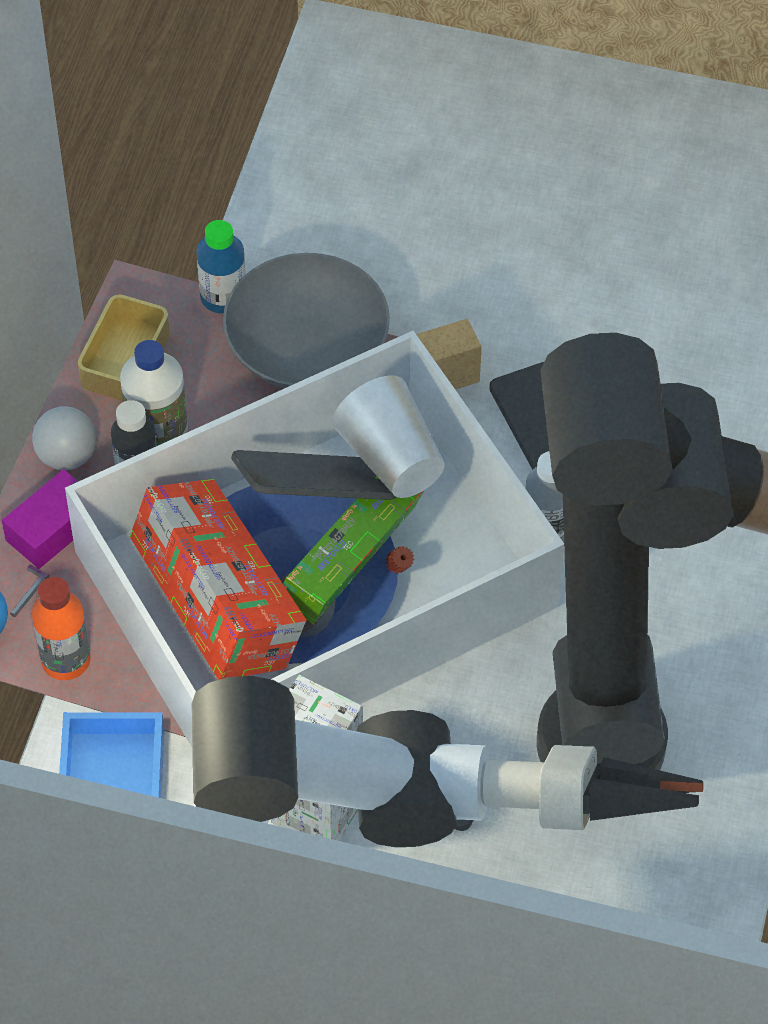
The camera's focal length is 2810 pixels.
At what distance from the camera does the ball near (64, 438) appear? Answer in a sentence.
I'd estimate 9.5 ft.

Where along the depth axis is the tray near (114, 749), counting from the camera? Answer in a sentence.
The depth is 9.1 ft.

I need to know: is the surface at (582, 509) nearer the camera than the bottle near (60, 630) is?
yes

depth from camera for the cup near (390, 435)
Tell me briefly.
About 9.2 ft.

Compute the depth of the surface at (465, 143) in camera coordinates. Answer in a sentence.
That's 10.5 ft.

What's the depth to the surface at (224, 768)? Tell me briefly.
Estimated at 7.4 ft.

